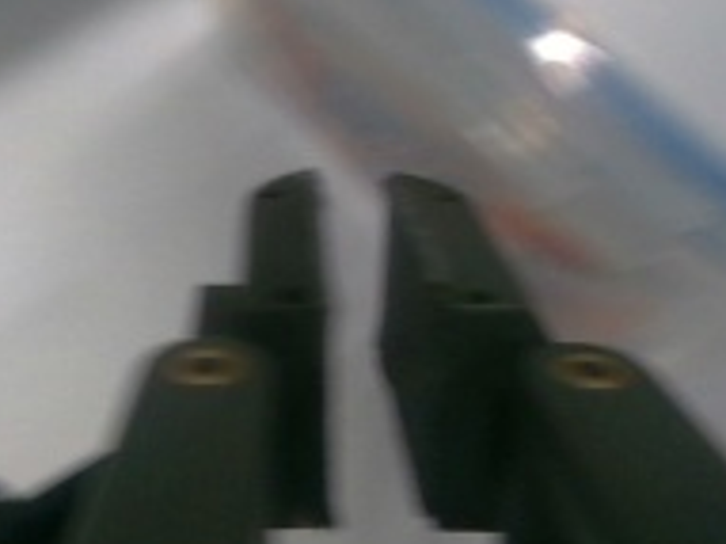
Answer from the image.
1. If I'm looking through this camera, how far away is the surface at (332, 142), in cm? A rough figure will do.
17 cm from the camera.
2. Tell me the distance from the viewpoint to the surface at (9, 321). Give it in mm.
Roughly 145 mm.
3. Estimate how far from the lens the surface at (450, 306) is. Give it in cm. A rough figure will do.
Somewhere near 8 cm.
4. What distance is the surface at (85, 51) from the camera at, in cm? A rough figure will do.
The depth is 17 cm.
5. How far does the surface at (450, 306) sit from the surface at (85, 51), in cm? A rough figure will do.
~12 cm
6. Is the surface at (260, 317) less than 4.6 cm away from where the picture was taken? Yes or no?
No
